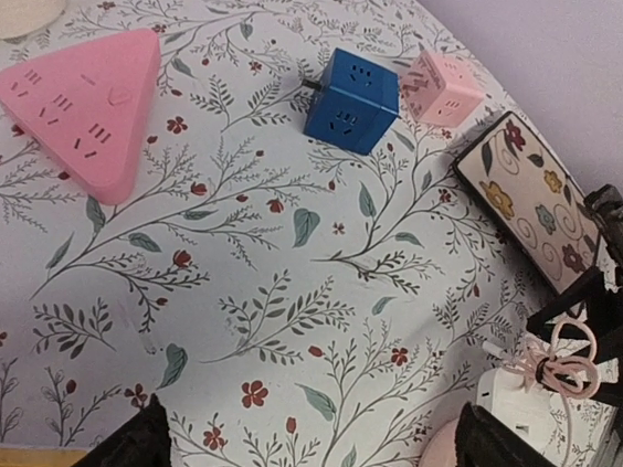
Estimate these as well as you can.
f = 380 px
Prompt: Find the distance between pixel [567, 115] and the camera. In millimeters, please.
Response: 489

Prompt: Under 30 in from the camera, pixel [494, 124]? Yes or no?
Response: Yes

